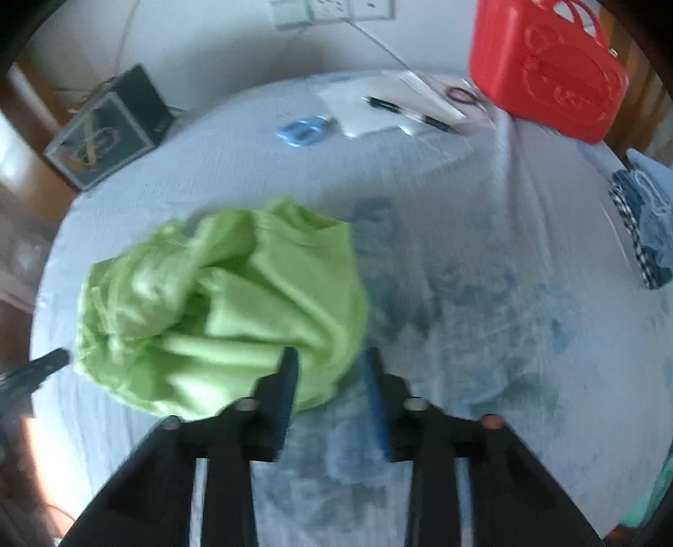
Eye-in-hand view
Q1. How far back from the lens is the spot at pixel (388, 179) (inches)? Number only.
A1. 10.1

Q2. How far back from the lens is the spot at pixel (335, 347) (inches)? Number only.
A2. 6.4

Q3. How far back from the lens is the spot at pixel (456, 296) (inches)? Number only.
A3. 8.1

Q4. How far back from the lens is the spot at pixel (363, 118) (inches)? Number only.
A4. 11.4

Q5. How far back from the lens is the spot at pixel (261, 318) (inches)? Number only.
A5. 6.3

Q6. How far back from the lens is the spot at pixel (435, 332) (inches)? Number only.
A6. 7.8

